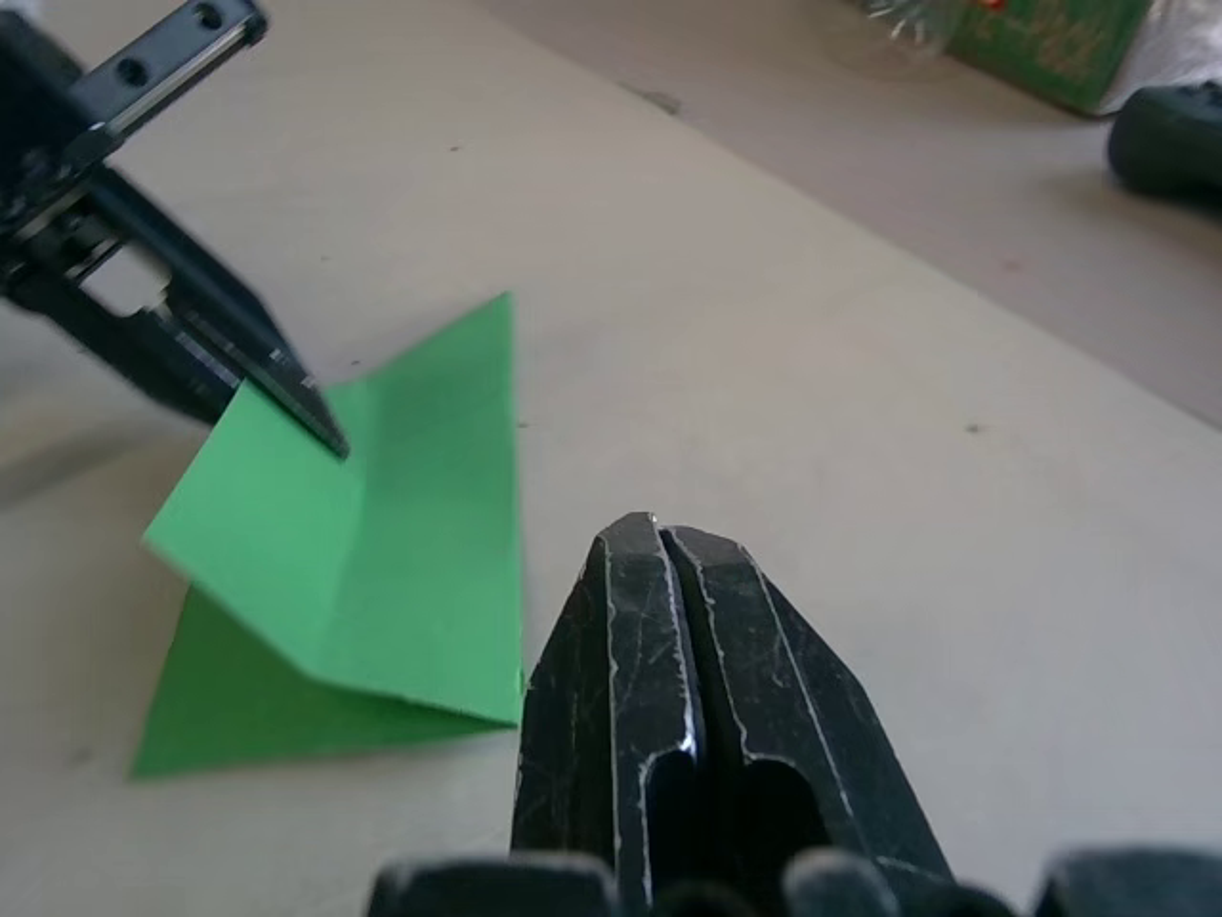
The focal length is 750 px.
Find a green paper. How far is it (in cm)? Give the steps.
Pixel: (350, 621)
Opposite edges: (149, 541), (519, 528)
Apparent size = √((519 - 149)² + (541 - 528)²) = 370 px
Real size ≈ 7.3 cm
Depth = focal length × real size / apparent size = 750 × 7.3 / 370 = 14.8 cm
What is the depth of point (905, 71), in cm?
36.0
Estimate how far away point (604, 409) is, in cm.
19.6
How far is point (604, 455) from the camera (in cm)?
18.5
